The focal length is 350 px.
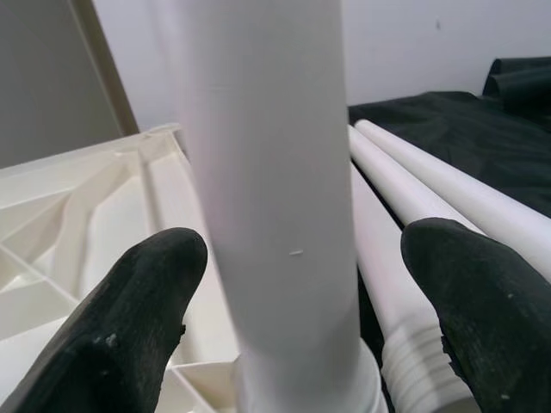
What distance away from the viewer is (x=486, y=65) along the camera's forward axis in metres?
0.533

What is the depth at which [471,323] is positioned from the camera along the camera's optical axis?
0.225ft

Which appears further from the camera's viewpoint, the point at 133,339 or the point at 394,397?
the point at 394,397

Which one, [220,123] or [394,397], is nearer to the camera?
[220,123]

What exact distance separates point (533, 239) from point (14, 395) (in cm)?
22.7

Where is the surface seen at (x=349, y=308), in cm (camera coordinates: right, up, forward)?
(2.2, -3.2, 10.1)

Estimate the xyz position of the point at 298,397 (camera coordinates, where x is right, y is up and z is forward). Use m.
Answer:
(0.007, -0.058, 0.103)

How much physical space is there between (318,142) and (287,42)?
0.89 inches

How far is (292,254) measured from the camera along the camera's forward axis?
8.9cm

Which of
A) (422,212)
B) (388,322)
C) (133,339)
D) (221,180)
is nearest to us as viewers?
(133,339)

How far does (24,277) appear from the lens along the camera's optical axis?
0.265 metres

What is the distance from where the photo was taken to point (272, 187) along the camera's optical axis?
0.082 meters

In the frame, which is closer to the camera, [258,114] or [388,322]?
[258,114]

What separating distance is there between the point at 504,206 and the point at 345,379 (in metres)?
0.176

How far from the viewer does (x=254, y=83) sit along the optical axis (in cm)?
7.2

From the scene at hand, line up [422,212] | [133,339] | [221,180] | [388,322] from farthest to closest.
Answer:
1. [422,212]
2. [388,322]
3. [221,180]
4. [133,339]

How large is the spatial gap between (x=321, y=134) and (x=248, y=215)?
0.085 ft

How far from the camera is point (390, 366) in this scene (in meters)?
0.124

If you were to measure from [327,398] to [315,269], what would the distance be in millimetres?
44

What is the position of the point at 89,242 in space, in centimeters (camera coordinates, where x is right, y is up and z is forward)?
(-16.0, -3.6, 30.1)

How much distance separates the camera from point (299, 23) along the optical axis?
70 mm

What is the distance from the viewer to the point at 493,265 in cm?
6.8
